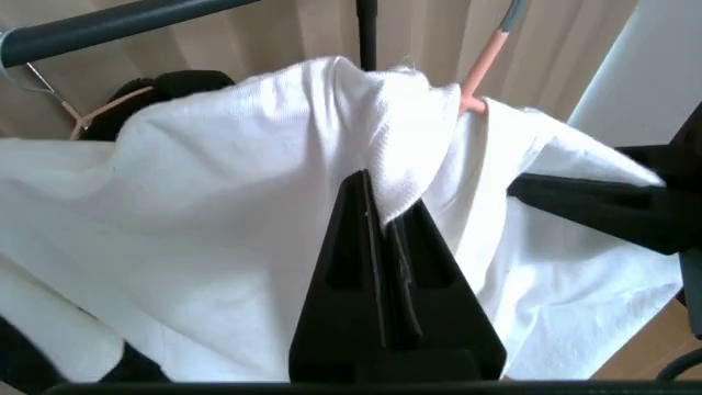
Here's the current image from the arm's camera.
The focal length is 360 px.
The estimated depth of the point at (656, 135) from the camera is 1.031 meters.
